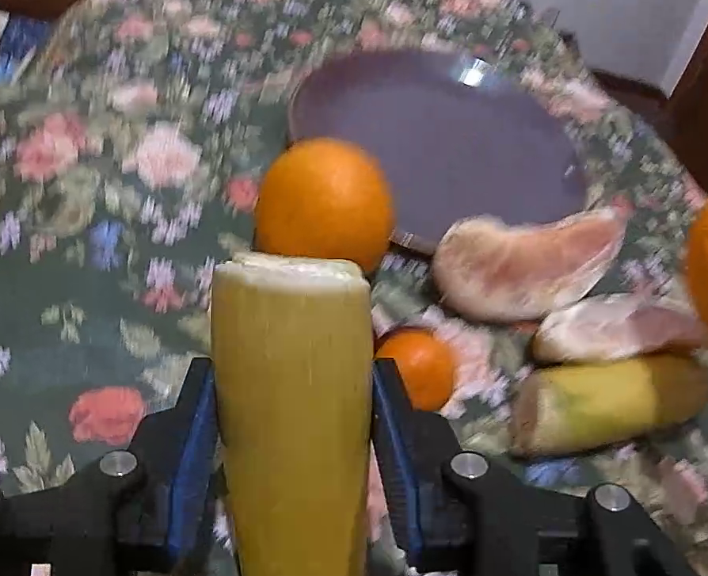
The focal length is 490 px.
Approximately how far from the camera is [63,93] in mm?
266

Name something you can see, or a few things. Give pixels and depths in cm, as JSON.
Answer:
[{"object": "banana", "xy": [292, 436], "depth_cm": 10.4}]

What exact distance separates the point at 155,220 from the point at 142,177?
0.098 feet

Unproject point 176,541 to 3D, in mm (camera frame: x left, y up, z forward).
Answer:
(27, -42, 68)

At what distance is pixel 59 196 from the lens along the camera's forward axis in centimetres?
20.8

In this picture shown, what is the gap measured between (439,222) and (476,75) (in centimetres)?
15.5

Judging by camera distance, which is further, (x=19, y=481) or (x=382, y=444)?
(x=19, y=481)

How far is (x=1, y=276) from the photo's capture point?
0.18 meters

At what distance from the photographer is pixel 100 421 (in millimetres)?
151

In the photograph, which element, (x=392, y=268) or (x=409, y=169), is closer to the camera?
(x=392, y=268)

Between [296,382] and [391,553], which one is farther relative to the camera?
[391,553]

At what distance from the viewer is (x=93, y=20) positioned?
17.24 inches

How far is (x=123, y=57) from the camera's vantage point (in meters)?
0.38

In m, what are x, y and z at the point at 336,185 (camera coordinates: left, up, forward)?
(0.007, 0.040, 0.188)

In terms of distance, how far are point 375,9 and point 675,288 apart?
44.4cm

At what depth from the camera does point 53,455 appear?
13.9cm

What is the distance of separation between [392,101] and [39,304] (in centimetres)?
25.3

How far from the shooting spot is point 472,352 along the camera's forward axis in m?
0.21
